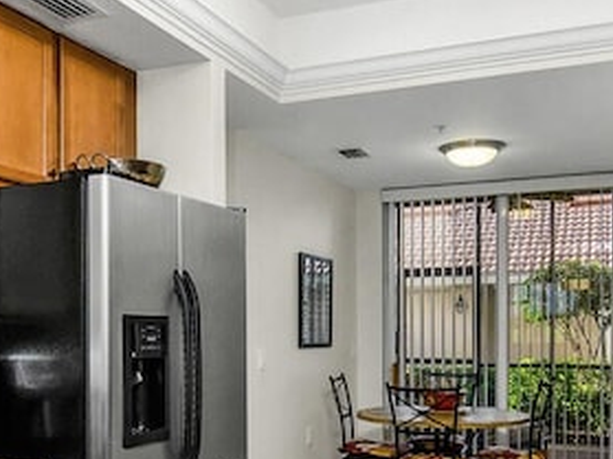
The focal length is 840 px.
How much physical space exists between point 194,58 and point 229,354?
1.16m

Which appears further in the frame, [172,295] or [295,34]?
[295,34]

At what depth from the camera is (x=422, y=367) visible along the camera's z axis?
637cm

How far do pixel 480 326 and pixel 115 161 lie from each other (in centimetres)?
409

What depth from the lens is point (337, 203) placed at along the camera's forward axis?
613 centimetres

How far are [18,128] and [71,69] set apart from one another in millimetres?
397

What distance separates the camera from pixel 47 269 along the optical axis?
242cm

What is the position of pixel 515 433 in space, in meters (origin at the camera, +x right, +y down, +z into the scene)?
(1.52, 1.50, 6.11)

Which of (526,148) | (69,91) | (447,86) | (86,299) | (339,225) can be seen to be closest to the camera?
(86,299)

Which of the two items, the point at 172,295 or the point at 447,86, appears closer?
the point at 172,295

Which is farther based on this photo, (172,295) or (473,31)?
(473,31)

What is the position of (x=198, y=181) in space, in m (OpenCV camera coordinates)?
(-0.43, -0.18, 3.30)

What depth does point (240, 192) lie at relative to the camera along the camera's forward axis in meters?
4.57

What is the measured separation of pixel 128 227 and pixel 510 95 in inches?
83.5

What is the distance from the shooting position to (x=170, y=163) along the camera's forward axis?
132 inches

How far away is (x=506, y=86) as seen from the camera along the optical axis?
376cm

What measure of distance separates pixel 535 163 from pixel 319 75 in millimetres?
2318

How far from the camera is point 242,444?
300cm

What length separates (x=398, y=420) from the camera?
5014 mm

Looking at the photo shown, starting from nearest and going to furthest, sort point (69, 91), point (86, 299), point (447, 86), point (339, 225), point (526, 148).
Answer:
point (86, 299)
point (69, 91)
point (447, 86)
point (526, 148)
point (339, 225)

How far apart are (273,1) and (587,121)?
180cm

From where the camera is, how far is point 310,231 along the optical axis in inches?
220

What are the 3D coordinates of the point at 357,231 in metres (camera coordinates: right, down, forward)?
(0.38, 0.03, 6.56)
